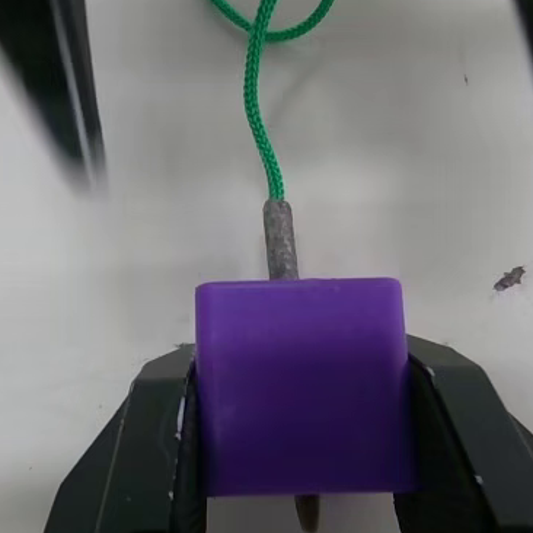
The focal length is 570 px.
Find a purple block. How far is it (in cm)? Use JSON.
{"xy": [302, 383], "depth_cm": 7.6}
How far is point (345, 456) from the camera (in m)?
0.073
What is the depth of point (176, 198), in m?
0.111
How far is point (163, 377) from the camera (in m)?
0.081
